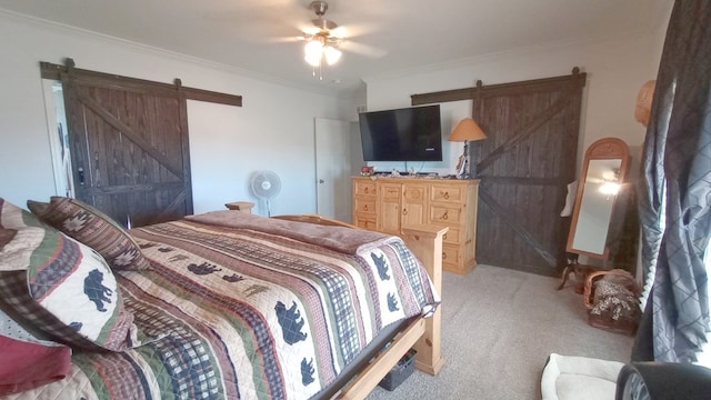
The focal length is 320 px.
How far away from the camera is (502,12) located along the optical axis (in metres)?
2.45

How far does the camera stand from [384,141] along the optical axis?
412 cm

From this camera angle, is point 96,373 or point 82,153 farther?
point 82,153

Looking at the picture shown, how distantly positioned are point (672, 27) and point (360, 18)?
189 centimetres

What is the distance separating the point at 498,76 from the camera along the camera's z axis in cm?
347

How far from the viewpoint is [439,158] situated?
374 cm

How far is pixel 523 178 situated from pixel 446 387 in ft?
8.14

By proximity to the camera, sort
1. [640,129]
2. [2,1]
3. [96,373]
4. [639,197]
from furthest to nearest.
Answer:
[640,129], [2,1], [639,197], [96,373]

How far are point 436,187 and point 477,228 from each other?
0.76 meters

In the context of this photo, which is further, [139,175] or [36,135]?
[139,175]

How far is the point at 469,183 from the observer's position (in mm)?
3383

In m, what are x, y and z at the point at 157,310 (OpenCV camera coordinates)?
(-0.61, 0.34, 0.98)

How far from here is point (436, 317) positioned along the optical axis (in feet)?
5.97

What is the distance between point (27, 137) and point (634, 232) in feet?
17.1

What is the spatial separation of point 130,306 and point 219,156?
3.15 metres

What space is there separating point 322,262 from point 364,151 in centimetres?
315

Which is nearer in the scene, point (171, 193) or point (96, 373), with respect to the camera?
point (96, 373)

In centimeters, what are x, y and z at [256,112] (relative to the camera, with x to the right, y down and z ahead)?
(-132, -116, 425)

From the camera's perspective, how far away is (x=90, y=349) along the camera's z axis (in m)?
0.75

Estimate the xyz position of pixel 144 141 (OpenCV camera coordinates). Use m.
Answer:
(-2.14, -0.59, 3.26)

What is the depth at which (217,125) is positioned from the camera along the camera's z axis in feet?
12.6

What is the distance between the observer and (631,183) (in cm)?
277

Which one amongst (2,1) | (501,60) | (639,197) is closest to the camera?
(639,197)
